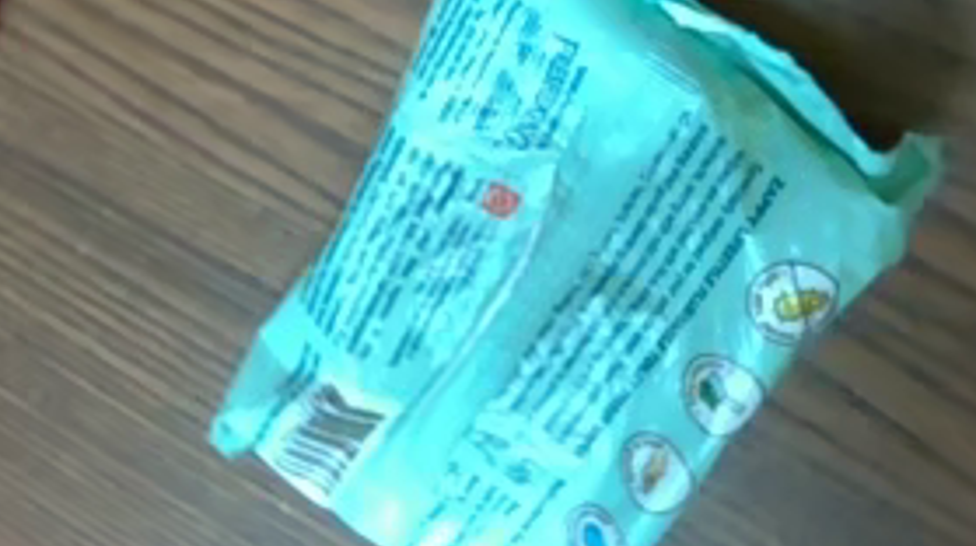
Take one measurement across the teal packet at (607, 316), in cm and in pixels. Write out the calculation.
Physical size ~ 6.8 cm
Endpoints: (379, 136), (744, 425)
Size in the image = sqrt((744 - 379)**2 + (425 - 136)**2) = 466 px
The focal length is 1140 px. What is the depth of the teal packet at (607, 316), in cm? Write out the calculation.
Distance from the camera = focal length * physical size / size in the image = 1140 * 6.8 / 466 = 16.6 cm
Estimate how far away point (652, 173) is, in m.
0.159
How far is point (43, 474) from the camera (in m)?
0.246
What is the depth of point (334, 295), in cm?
18.6
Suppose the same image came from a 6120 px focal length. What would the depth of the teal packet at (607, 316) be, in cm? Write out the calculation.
Distance from the camera = focal length * physical size / size in the image = 6120 * 6.8 / 466 = 89.3 cm
